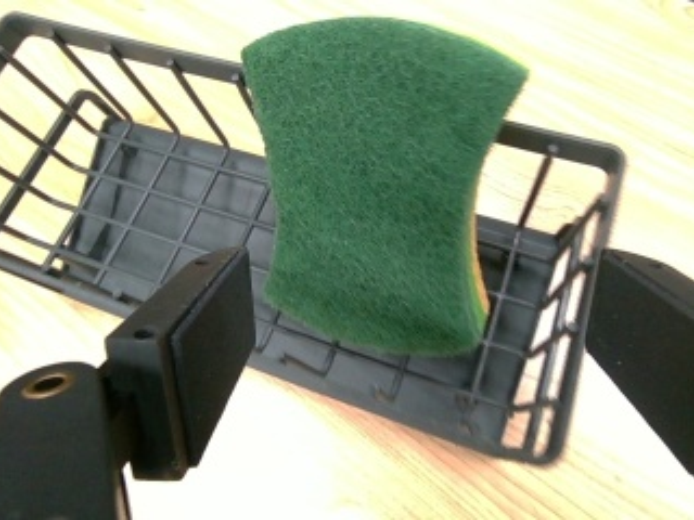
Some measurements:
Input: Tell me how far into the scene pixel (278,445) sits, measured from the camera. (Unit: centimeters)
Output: 21.5 centimeters
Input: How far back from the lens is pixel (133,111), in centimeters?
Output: 29.7 centimeters
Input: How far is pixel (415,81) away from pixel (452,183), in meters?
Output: 0.028 meters
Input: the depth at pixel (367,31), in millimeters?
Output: 117 millimeters
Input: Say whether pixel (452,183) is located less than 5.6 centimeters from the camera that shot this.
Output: no
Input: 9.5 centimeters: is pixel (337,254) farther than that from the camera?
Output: yes
